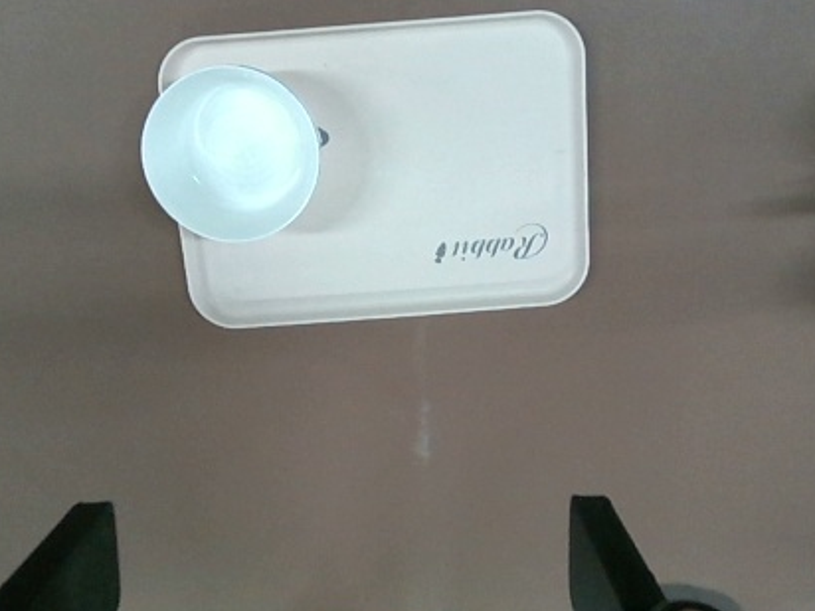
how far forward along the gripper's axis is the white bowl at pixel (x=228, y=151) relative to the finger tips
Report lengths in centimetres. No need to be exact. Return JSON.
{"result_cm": 40}

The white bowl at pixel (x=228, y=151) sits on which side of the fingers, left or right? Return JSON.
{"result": "left"}

